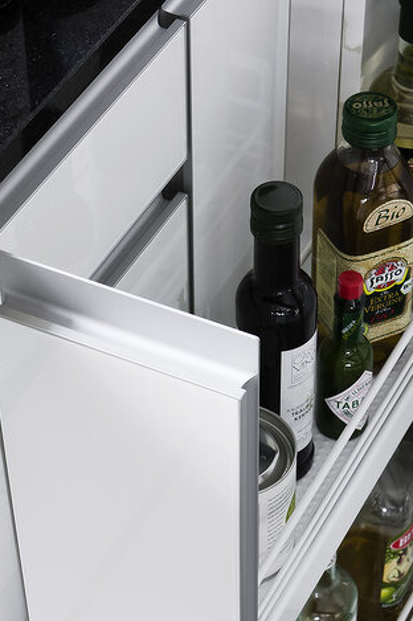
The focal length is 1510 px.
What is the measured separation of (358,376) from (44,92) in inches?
17.5

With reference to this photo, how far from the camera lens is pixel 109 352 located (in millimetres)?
859

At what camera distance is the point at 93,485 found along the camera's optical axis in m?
0.96

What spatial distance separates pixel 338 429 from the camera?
1.33 meters

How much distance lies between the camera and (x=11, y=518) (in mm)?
1104

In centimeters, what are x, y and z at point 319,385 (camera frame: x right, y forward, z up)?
(10, 132, -7)

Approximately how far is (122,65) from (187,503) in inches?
13.0

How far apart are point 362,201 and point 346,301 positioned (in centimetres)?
8

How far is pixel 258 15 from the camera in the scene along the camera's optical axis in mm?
1251

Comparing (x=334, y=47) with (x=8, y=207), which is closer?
(x=8, y=207)

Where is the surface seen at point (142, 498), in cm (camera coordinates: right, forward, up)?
(-4, 95, -12)

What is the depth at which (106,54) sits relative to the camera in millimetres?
1029

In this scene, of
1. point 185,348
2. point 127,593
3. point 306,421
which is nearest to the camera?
point 185,348

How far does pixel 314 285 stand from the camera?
1.32m

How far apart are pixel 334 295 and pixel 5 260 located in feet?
1.49

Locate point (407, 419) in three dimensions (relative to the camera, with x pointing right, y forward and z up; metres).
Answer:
(0.18, 1.37, -0.10)

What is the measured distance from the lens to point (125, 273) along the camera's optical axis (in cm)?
117

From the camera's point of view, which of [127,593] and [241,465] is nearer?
[241,465]

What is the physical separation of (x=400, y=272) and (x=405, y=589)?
0.48 meters

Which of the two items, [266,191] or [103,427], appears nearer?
[103,427]

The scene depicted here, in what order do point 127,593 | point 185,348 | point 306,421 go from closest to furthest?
point 185,348
point 127,593
point 306,421

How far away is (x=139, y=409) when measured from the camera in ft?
2.89

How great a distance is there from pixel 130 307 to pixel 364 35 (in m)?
0.63
